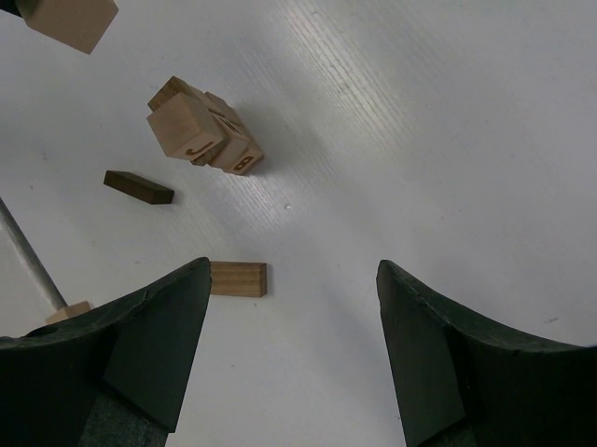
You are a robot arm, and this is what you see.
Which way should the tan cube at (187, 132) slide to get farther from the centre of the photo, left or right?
left
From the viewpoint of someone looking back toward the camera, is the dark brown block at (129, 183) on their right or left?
right
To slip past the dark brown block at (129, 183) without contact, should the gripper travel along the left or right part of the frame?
right
